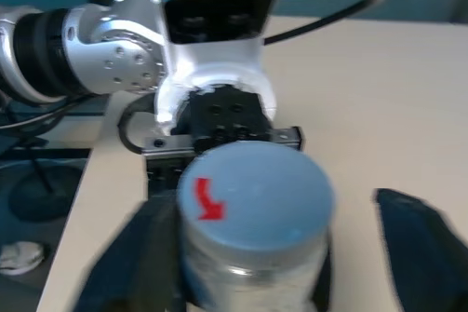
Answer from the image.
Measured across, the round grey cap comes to 0.047 m.
